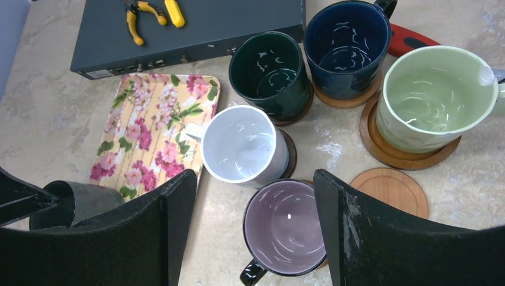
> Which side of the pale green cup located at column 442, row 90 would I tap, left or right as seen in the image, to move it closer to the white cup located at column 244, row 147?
right
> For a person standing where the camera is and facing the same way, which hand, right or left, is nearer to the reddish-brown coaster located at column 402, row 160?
right
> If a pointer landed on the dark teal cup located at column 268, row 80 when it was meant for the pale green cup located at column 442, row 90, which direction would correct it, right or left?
right
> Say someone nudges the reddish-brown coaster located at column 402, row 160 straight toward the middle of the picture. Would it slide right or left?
left
